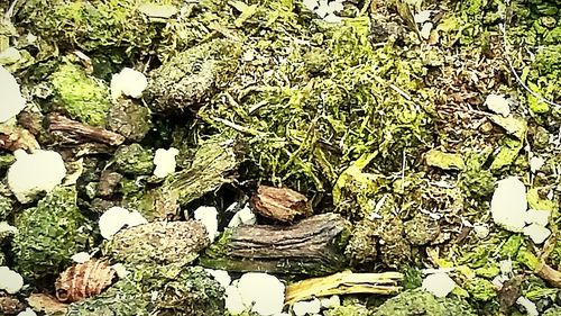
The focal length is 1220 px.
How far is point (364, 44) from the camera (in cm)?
10.4
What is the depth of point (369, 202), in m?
0.098
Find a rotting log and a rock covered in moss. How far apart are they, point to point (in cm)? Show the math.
Rotting log: pixel (283, 247), depth: about 9.5 cm
Rock covered in moss: pixel (159, 243), depth: about 9.5 cm
Gap in the image plane: about 1.0 cm
Depth gap = 9.5 - 9.5 = 0.0 cm
Straight-line distance = sqrt(gap in the image plane^2 + depth gap^2) = sqrt(1.0^2 + 0.0^2) = 1.0 cm
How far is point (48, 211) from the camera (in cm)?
9.6
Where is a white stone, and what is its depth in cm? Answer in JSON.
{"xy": [35, 173], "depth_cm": 9.8}
